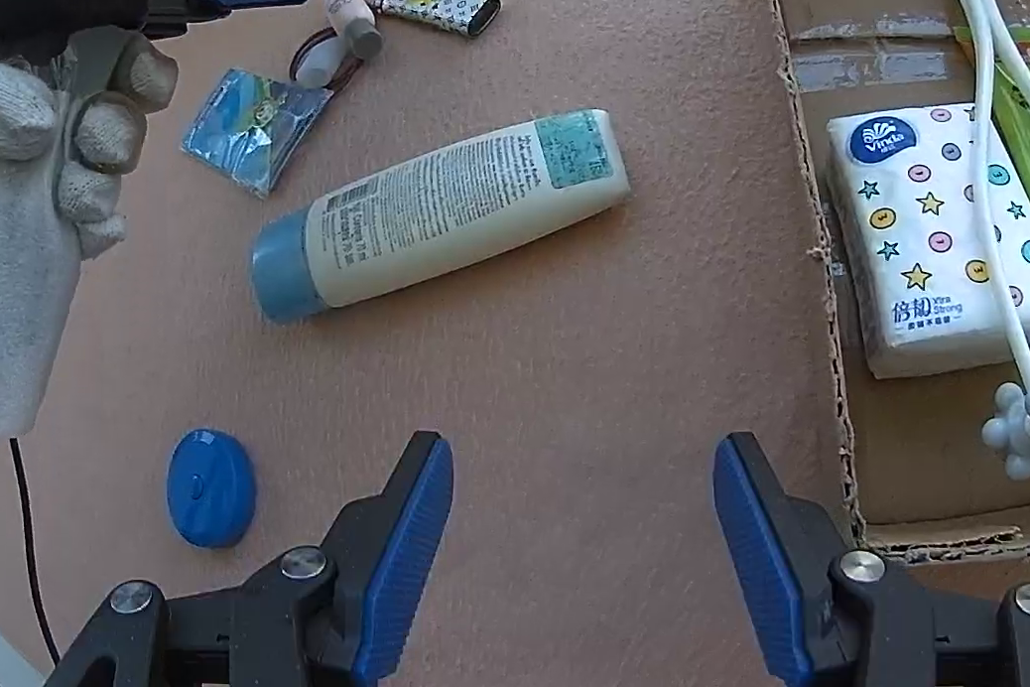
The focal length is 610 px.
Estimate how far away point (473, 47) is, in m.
0.253
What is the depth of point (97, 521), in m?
0.234
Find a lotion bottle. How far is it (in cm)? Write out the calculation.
Position in the image: (440, 215)
Edge pixels: (414, 156), (454, 271)
Span in pixels = √((454 − 414)² + (271 − 156)²) = 122 px
True span ≈ 4.3 cm
Depth = focal length × true span / span in pixels = 610 × 4.3 / 122 = 21.5 cm
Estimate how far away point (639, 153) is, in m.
0.210
